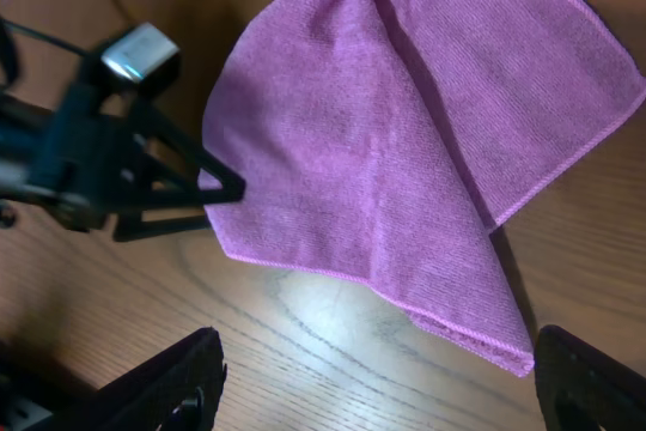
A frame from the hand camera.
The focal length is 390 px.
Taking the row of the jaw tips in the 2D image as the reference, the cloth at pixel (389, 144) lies above it.
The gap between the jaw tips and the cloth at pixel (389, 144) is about 6.7 inches.
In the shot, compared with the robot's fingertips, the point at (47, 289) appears higher.
